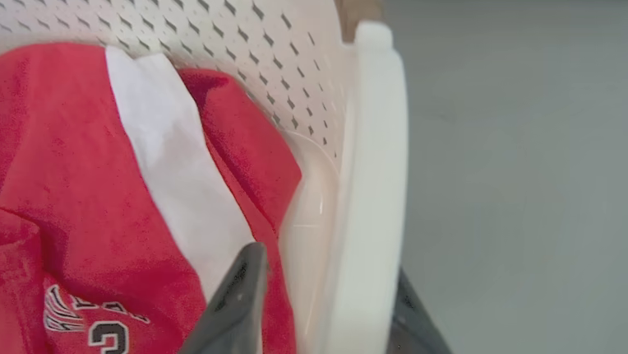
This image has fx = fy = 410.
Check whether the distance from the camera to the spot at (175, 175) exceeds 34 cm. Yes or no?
no
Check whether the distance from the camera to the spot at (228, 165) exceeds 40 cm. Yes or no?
no
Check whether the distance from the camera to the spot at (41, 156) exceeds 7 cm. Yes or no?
yes
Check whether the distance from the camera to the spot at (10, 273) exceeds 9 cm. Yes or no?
yes
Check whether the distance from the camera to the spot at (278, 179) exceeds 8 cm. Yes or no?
yes
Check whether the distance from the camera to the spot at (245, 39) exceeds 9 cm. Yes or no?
yes
